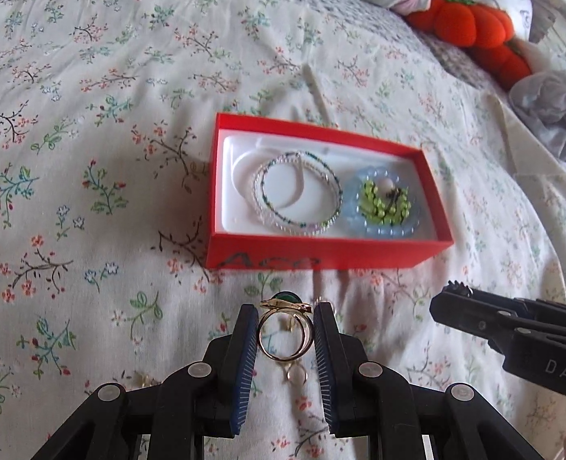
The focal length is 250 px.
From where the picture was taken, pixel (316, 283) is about 8.7 inches away.
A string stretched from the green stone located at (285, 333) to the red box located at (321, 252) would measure 2.4 inches.
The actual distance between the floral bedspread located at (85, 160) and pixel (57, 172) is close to 1.0 inches.
